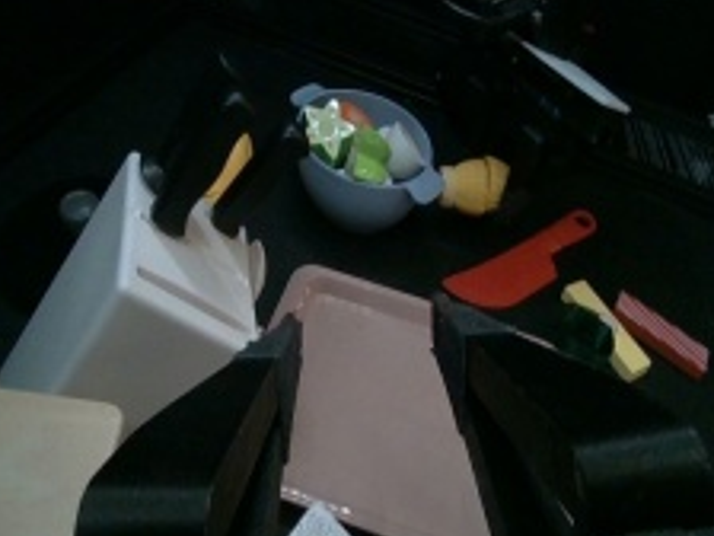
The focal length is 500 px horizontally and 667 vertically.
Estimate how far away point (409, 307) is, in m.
0.424
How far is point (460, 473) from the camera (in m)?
0.345
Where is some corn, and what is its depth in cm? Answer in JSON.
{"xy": [479, 177], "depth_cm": 46.5}
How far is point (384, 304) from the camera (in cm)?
42.6
